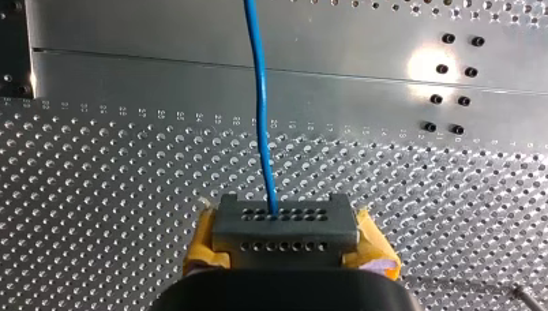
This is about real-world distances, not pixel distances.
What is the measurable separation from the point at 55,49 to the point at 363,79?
0.315 metres

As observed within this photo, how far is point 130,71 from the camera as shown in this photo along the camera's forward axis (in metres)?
0.426

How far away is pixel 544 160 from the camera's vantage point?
1.478ft

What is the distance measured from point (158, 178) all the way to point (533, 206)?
16.76 inches

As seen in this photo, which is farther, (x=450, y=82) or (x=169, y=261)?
(x=169, y=261)

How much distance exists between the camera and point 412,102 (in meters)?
0.434

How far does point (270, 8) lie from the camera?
0.408 m

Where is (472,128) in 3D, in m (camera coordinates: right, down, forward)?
(0.213, -0.028, 0.441)

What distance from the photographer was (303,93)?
43.1cm

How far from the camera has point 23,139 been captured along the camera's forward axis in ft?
1.463

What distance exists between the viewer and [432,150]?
448 mm

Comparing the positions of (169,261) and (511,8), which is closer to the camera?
(511,8)

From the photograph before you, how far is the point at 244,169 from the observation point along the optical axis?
45.8cm

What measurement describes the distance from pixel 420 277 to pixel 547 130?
0.216 m

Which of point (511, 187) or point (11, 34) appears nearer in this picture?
point (11, 34)

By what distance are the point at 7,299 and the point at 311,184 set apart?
39.8cm

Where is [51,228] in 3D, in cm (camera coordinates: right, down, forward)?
(-25.7, 8.4, 47.5)

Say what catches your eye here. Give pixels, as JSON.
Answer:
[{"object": "thin blue cable", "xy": [259, 94]}]
